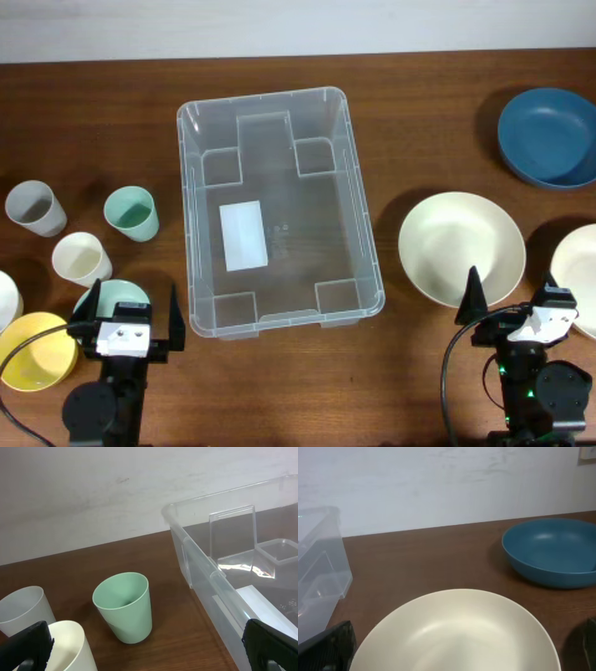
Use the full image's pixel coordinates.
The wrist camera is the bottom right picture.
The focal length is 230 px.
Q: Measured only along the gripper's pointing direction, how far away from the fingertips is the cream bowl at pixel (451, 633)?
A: 15.1 cm
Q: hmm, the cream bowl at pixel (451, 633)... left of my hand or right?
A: Left
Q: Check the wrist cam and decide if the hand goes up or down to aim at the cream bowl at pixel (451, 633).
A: Down
